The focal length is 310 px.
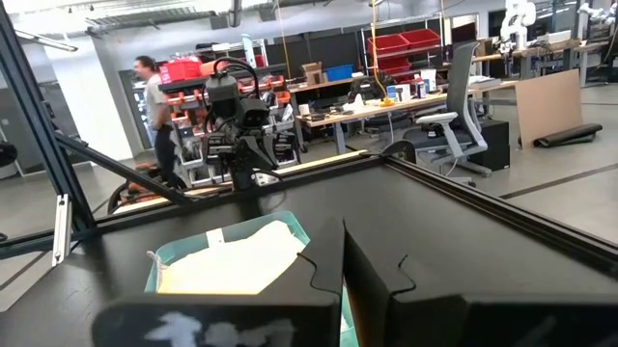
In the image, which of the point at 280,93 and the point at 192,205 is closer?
the point at 192,205

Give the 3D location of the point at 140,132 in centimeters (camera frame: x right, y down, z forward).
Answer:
(-246.4, -61.7, 452.2)

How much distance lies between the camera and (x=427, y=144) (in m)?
1.997

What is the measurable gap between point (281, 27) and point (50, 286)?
424.5cm

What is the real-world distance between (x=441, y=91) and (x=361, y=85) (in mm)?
599

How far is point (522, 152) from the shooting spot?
3.043 meters

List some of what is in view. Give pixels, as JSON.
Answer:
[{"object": "person", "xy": [156, 107]}]

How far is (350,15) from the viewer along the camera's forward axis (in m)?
4.190

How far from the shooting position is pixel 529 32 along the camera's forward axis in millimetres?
3244

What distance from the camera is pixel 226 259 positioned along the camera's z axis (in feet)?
1.220

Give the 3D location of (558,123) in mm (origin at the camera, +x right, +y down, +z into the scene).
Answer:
(2458, -514, 3055)

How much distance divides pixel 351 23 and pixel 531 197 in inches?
124.65

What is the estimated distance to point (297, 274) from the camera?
0.064 metres

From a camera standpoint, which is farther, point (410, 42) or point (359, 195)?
point (410, 42)

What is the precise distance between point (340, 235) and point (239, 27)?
4.806m

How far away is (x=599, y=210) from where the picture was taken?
1887 mm

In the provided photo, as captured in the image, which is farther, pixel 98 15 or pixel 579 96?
pixel 98 15

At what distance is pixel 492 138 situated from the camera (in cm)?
263.5
